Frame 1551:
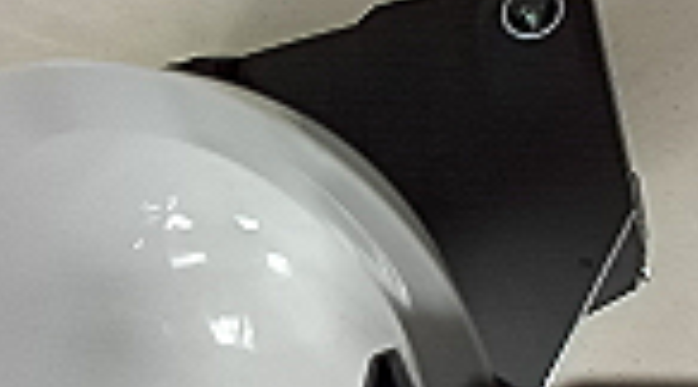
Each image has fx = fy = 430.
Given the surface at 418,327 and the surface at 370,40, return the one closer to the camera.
The surface at 418,327
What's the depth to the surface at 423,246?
0.148 m
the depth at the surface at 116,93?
0.145 m
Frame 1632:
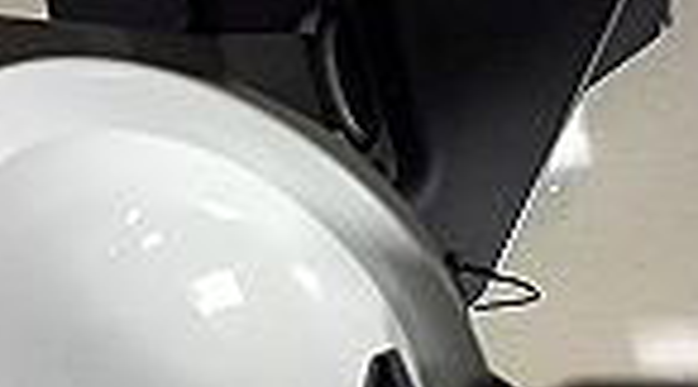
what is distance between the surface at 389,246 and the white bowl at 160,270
0.092 m
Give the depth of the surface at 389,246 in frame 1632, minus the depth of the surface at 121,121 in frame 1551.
-0.042 m
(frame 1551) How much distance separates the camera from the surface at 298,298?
0.174 m
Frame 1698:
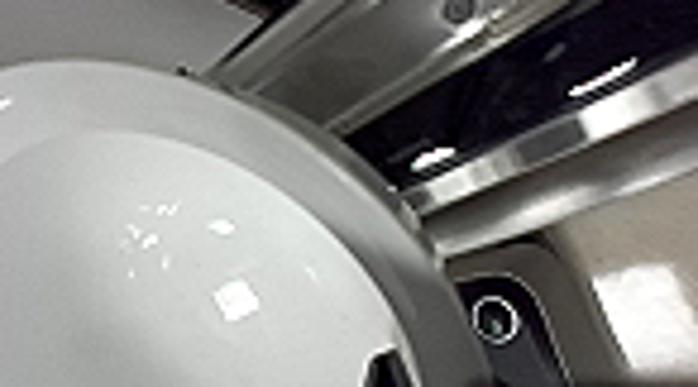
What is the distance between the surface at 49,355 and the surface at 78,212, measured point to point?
0.064 m
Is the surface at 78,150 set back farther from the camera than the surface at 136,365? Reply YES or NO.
NO
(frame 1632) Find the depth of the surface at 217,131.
0.118 m
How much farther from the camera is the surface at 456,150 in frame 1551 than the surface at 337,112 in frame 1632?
0.077 m
